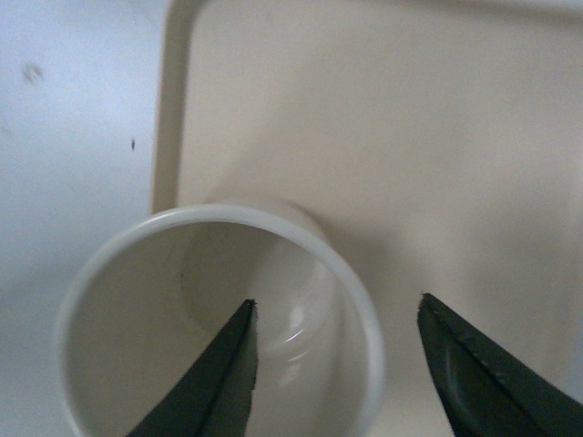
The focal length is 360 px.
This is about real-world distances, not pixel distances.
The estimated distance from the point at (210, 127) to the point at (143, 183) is 5 centimeters.
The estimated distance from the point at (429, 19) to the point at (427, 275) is 13 centimeters.
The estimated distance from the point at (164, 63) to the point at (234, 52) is 3 centimeters.
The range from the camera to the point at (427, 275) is 20 centimeters.
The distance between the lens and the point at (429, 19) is 18 centimeters.
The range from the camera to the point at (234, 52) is 18 centimeters.
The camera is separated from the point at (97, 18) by 17 centimeters.
